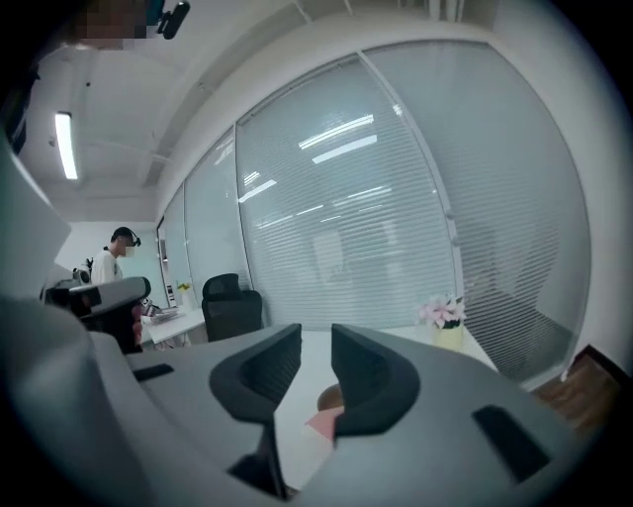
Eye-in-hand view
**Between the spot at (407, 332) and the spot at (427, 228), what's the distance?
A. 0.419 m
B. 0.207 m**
A. 0.419 m

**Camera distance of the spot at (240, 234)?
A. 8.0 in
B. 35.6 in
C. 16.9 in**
B. 35.6 in

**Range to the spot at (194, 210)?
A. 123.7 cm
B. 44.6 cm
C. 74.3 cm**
A. 123.7 cm

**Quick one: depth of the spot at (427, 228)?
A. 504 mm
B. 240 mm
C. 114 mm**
A. 504 mm

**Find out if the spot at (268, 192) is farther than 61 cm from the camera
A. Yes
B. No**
A. Yes

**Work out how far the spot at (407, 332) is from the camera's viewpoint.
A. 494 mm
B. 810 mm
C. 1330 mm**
A. 494 mm

